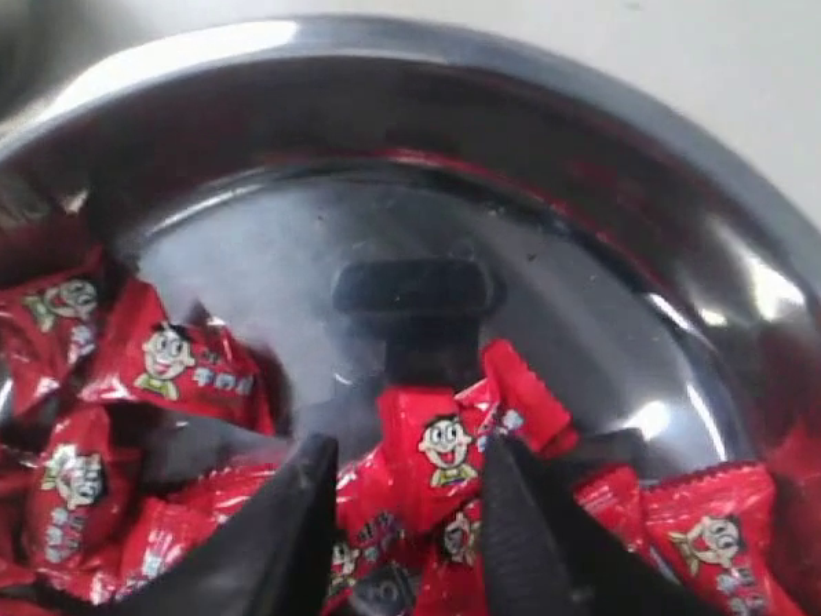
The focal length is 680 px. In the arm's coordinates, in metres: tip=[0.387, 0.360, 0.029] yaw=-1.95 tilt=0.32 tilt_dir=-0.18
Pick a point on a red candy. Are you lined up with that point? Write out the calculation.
Red candy: at (441, 441)
Going straight down, the gripper lands at: (419, 443)
Error right in the image ≈ 0.004 m
Error up in the image ≈ 0.001 m
Image right, in the arm's axes = (cos(yaw), sin(yaw)) = (cos(-1.95), sin(-1.95)) = (-0.370, -0.929)
Image up, in the arm's axes = (-sin(yaw), cos(yaw)) = (0.929, -0.370)
Move = error right × image right + error up × image up = 0.004 × (-0.370, -0.929) + 0.001 × (0.929, -0.370) = (-0.001, -0.004) m
New position = tip + move = (0.387, 0.360) + (-0.001, -0.004) = (0.386, 0.356) m
Distance to move = √((-0.001)² + (-0.004)²) = 0.004 m
Lined up (within 0.02 m)? 0.004 < 0.02, so yes
